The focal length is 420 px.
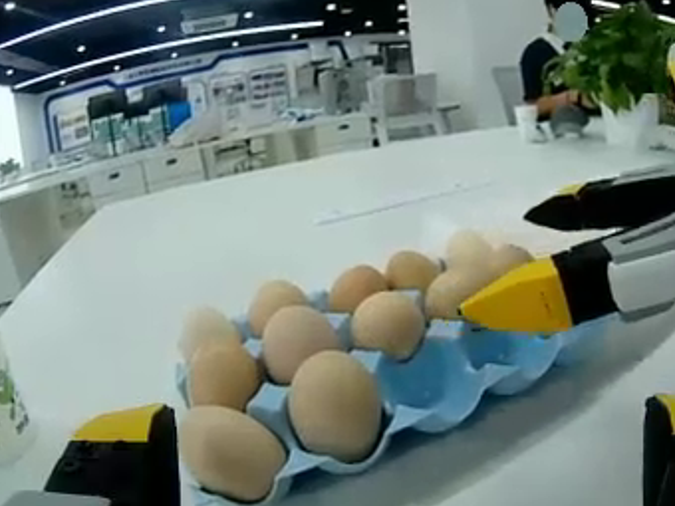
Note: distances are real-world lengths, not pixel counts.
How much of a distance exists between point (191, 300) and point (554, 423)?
0.328 m

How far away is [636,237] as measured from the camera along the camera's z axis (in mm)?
133

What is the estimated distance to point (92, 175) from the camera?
7.798 ft

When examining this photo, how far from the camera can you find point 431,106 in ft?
10.359

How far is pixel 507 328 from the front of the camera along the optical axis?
0.514 ft

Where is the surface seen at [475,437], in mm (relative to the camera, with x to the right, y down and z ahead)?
(63, 90, 181)

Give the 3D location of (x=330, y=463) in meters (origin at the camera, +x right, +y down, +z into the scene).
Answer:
(-0.005, 0.082, 0.149)

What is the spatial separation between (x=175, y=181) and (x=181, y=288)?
7.576 ft

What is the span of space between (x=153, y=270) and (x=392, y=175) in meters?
0.463

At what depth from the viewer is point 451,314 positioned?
0.703ft

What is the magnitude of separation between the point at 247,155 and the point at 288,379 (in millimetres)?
5622

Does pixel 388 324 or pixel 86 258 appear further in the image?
pixel 86 258

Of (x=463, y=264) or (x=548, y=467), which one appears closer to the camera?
(x=548, y=467)

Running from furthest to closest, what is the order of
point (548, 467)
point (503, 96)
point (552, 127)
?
point (503, 96)
point (552, 127)
point (548, 467)

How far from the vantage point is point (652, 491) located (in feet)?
0.208

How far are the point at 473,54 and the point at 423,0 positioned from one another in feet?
3.075

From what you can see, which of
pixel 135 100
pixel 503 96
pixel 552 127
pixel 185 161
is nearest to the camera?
pixel 552 127

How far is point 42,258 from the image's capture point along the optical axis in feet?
9.413

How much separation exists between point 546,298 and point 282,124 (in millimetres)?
3028

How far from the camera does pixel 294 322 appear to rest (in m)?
0.204

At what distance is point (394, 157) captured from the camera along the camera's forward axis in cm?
93.8

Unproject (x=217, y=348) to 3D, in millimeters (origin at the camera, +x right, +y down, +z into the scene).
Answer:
(-61, 48, 201)

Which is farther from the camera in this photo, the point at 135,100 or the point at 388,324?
the point at 135,100
